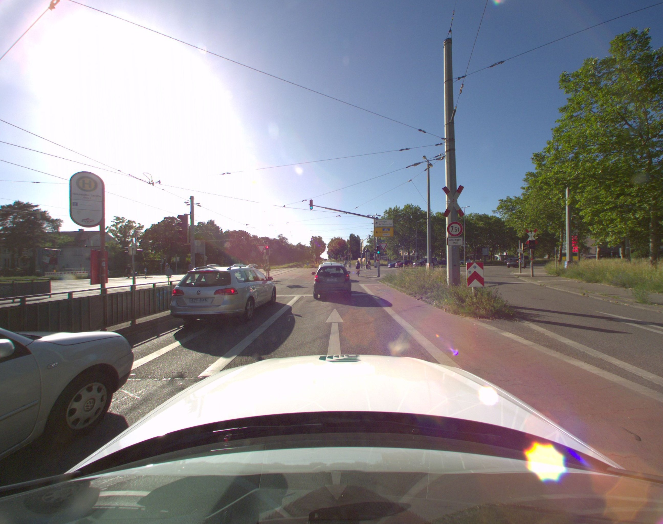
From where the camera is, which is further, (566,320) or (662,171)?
(662,171)

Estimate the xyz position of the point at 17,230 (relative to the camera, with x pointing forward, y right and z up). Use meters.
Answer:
(53.36, -68.63, 6.26)

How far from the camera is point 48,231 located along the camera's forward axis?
2265 inches

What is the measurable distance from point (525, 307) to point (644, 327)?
106 inches

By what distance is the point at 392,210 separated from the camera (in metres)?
71.0

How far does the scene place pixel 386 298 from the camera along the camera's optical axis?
1058 centimetres

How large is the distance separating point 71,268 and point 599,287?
89484 mm

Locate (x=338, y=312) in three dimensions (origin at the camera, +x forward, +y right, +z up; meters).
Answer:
(7.81, 0.06, -1.61)

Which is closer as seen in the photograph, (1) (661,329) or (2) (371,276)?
(1) (661,329)

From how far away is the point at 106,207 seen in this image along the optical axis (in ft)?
18.4

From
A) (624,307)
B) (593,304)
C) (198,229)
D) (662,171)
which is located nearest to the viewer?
(624,307)

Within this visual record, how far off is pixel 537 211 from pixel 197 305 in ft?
136

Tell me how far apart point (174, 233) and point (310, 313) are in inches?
2512

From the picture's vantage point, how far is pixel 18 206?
59145 millimetres

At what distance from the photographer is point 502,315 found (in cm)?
679

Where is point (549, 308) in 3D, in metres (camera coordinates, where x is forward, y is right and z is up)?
(7.92, 6.80, -1.53)

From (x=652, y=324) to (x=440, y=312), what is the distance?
4663 mm

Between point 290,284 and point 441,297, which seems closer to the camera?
point 441,297

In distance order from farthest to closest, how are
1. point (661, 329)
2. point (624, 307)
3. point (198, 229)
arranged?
point (198, 229) → point (624, 307) → point (661, 329)

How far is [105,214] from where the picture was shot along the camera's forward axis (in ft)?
18.3

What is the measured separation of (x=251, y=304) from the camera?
22.8 feet

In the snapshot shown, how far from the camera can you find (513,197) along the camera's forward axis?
145ft

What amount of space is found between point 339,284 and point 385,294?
2829 millimetres
